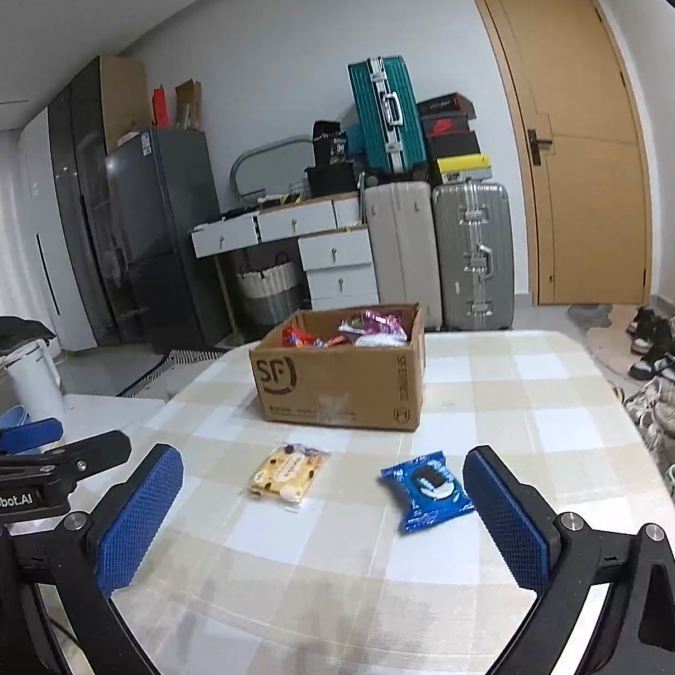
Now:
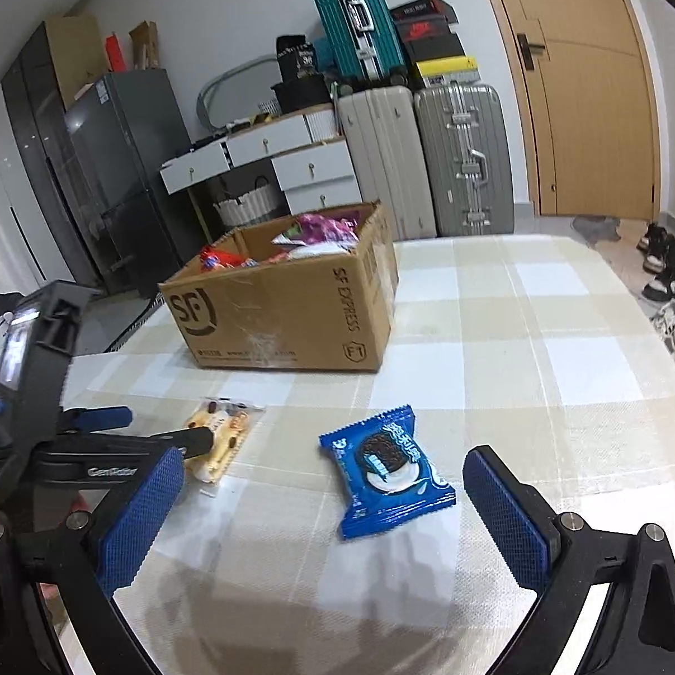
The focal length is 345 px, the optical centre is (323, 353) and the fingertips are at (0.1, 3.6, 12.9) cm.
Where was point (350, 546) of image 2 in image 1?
[409, 538]
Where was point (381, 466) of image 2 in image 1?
[429, 484]
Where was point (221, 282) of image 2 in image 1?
[307, 355]
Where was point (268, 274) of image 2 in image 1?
[347, 354]
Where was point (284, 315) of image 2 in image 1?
[353, 384]
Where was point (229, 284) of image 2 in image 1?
[313, 358]
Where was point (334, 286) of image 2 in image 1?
[396, 367]
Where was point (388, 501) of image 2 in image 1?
[435, 504]
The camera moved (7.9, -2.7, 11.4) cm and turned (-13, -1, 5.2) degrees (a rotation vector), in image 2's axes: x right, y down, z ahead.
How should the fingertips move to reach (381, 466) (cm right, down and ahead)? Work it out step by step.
In image 1: (429, 484)
Lens distortion: too large to triangulate
Depth by eye ~ 21.1 cm
Right of the camera ~ 3.7 cm
Down from the camera ~ 7.2 cm
Offset = (right, down, depth) - fingertips = (3.7, 7.2, 21.1) - (0.1, 3.6, 12.9) = (3.6, 3.6, 8.2) cm
If I closed now, would that point be between the fingertips? no
